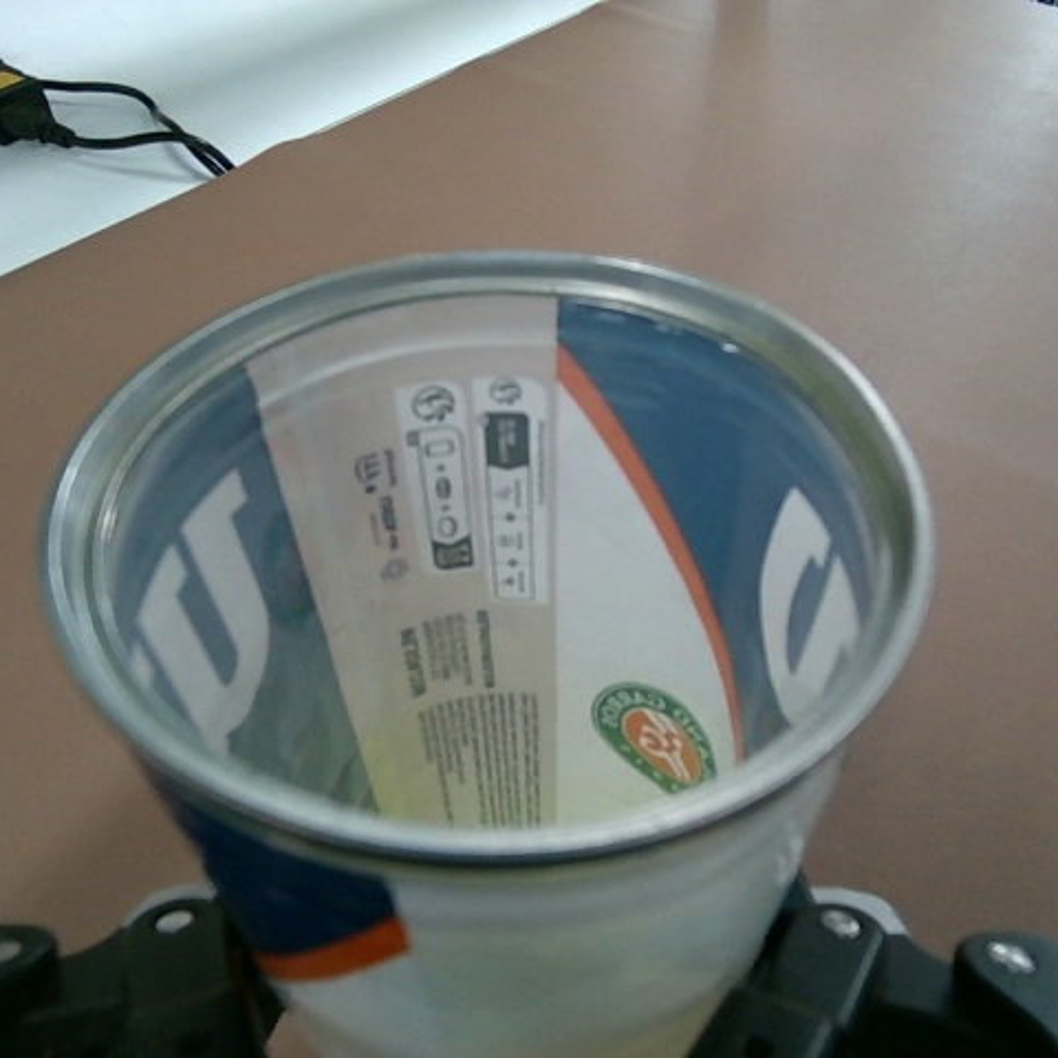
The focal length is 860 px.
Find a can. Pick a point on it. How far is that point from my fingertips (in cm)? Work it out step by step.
Where the fingertips would meet: pixel (530, 861), depth ≈ 16.4 cm
Can: pixel (486, 585), depth ≈ 16.6 cm
Forward = object depth - fingertip depth = 16.6 - 16.4 = 0.2 cm
Right of the fingertips ≈ -0.9 cm
Down from the fingertips ≈ -5.3 cm
Straight-line distance = √(forward² + right² + down²) = √(0.2² + (-0.9)² + (-5.3)²) = 5.4 cm
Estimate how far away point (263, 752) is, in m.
0.147
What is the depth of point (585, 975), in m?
0.090
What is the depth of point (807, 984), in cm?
9.8
